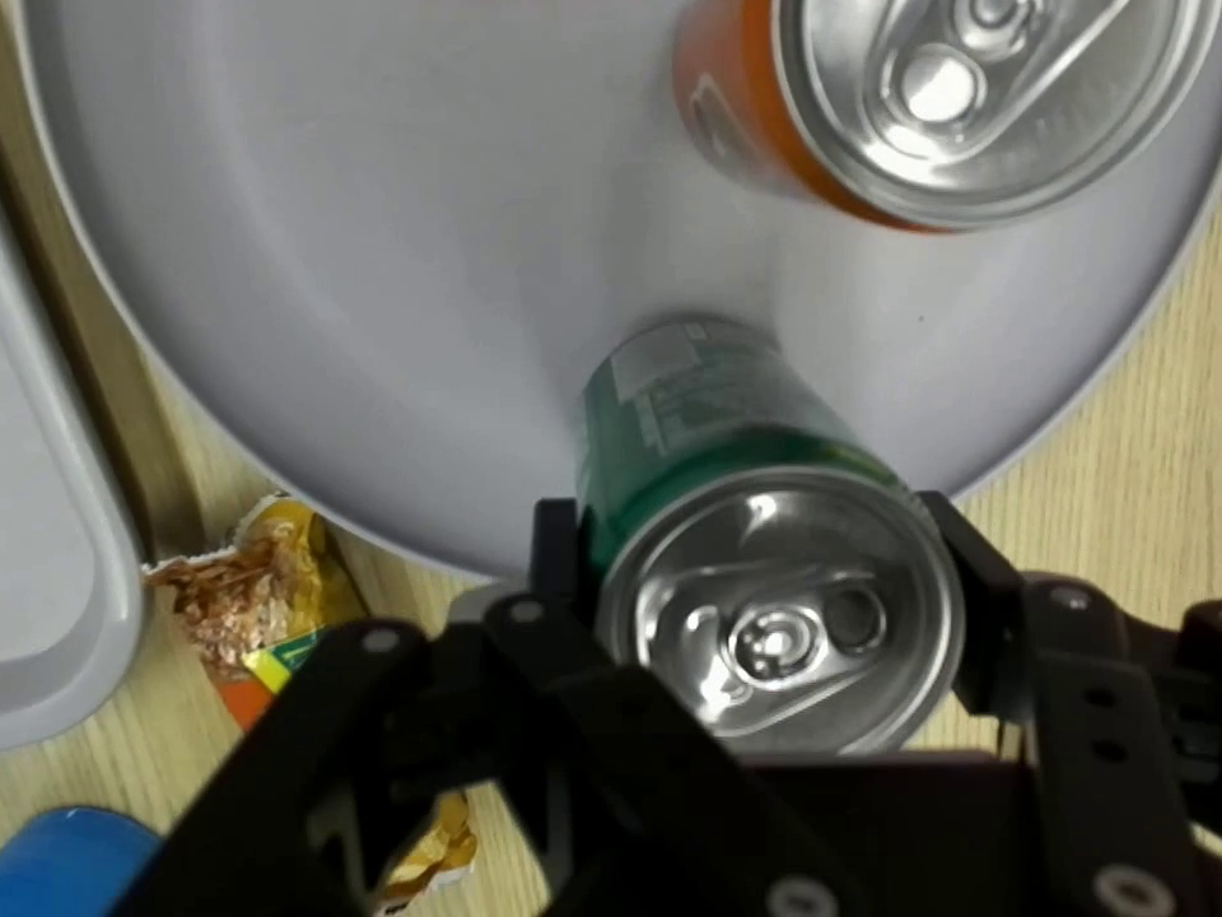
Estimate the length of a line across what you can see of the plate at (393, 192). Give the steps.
Actual size: about 24.6 cm
Edge pixels: (111, 287), (1164, 287)
Size in pixels = 1164 - 111 = 1053 px
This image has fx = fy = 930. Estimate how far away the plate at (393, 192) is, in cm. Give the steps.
Depth = focal length * actual size / size in pixels = 930 * 24.6 / 1053 = 21.7 cm
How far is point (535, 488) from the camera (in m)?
0.246
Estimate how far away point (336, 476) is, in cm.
23.9
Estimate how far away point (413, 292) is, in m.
0.231
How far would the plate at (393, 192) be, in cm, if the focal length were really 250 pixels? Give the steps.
Depth = focal length * actual size / size in pixels = 250 * 24.6 / 1053 = 5.8 cm
